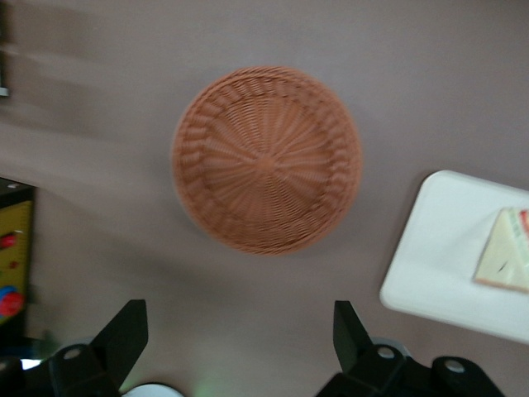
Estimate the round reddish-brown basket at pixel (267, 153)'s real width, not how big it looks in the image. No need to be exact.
Somewhere near 29 cm.
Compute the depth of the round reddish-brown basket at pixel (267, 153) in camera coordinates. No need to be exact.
It's 54 cm away.
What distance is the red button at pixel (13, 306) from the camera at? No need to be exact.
Roughly 57 cm.
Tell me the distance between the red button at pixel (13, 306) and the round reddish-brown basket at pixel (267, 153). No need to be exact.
Somewhere around 53 cm.
